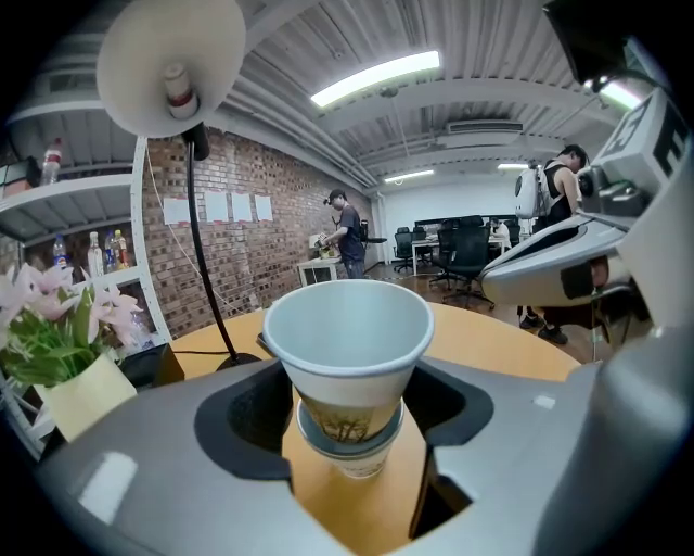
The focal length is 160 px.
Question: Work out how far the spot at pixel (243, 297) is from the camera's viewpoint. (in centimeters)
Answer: Approx. 145 cm

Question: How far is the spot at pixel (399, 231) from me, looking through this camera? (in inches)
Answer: Approx. 169 in

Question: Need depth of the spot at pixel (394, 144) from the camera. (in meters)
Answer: Approx. 2.71 m

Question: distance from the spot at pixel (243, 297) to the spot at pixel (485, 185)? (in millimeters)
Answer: Approx. 5642 mm

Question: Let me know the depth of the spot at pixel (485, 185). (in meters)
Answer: Approx. 3.18 m

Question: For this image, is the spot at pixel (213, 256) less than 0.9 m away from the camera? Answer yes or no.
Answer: No

